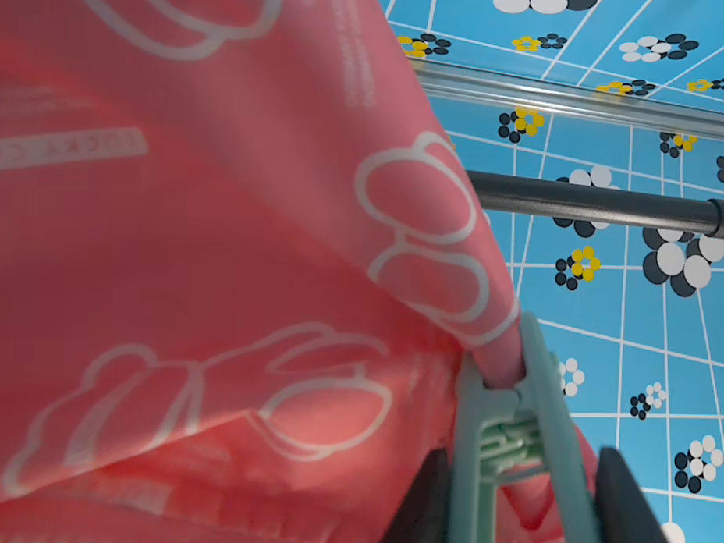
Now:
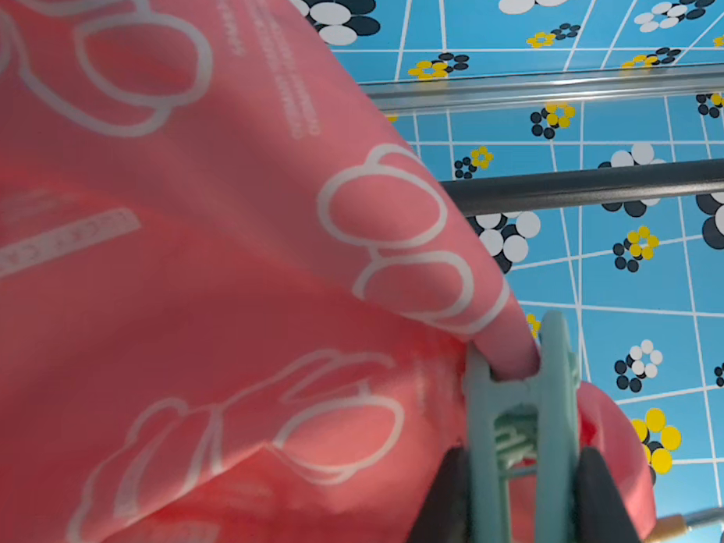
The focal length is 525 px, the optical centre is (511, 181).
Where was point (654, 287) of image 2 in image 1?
[589, 308]
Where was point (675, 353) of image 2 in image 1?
[597, 376]
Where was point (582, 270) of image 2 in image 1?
[522, 278]
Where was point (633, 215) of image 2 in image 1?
[581, 235]
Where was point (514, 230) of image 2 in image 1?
hidden
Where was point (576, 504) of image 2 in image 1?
on the gripper
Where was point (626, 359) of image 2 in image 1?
hidden
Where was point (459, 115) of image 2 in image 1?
[430, 99]
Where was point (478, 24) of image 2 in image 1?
[468, 13]
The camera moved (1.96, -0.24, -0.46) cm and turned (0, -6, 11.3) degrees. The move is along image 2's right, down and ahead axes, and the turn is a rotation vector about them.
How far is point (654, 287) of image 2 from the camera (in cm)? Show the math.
Same point in image 1: (589, 308)
Lens distortion: small, but non-square pixels can throw off triangulation
Estimated depth ≈ 74.4 cm
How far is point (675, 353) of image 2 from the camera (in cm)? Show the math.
Same point in image 1: (597, 376)
Lens distortion: small, but non-square pixels can throw off triangulation
Estimated depth ≈ 72.1 cm
